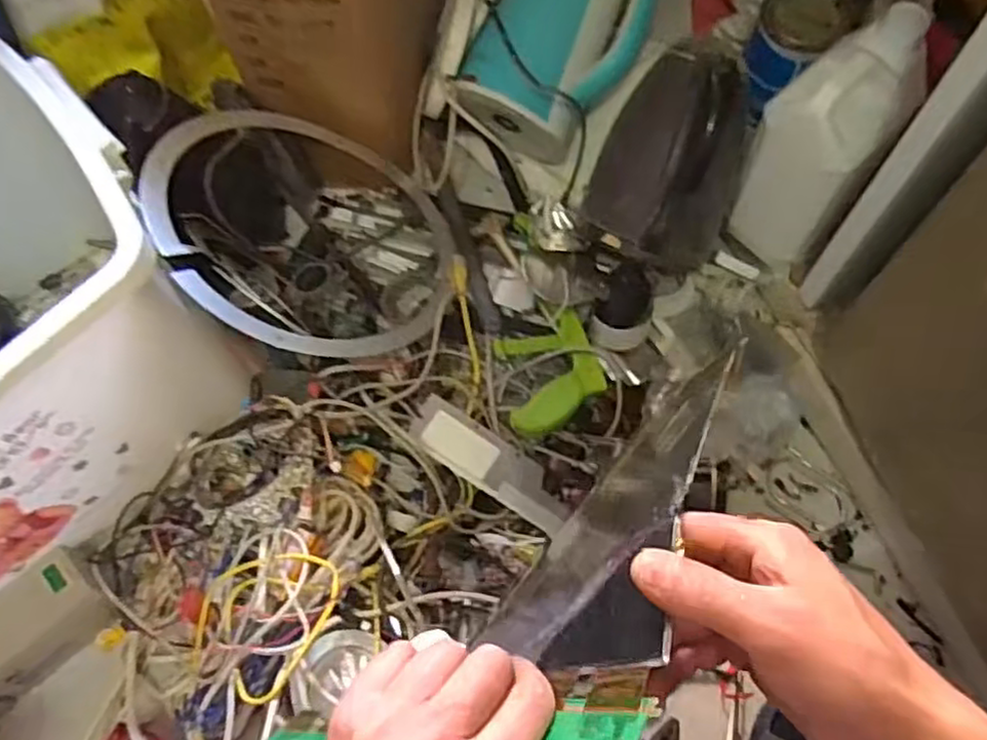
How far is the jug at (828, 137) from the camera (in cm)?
73.0
